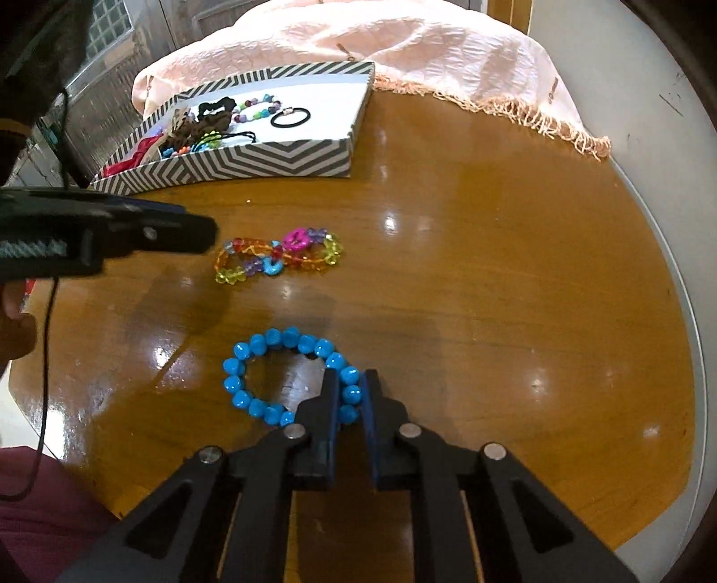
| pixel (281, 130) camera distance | 235 mm |
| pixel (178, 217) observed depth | 97 mm |
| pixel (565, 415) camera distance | 109 mm |
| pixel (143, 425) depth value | 123 mm |
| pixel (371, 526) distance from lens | 97 mm |
